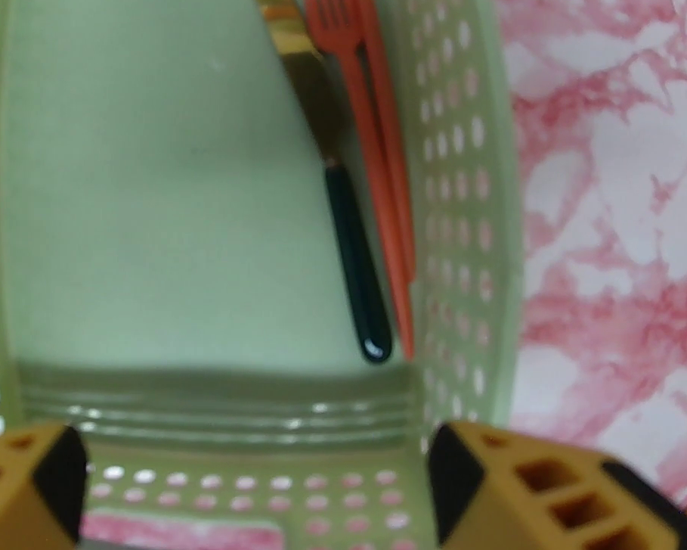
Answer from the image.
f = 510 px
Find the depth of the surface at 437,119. 6.9 inches
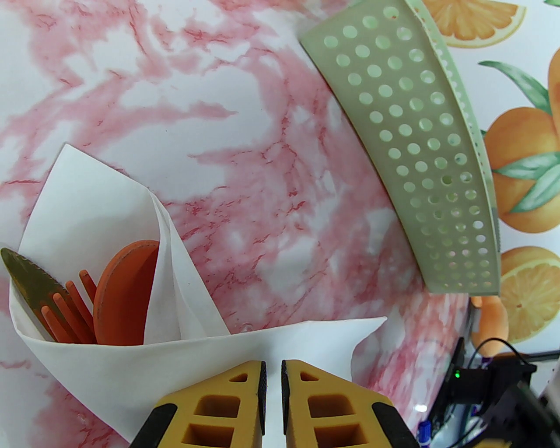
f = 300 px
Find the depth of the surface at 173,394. 2.6 inches
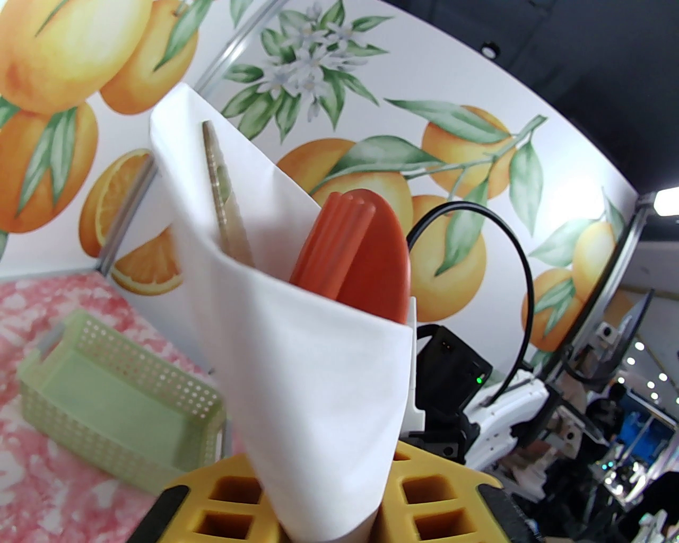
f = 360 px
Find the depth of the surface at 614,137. 97.3 inches
